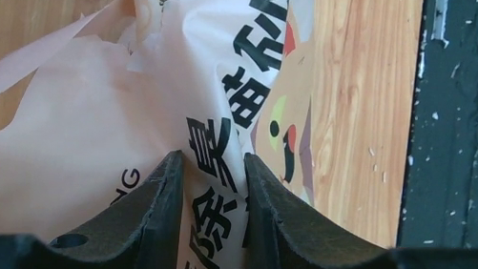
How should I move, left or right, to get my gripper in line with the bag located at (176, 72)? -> left
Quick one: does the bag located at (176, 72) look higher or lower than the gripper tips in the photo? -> higher
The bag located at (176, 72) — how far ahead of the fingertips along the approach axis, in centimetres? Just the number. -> 0.7
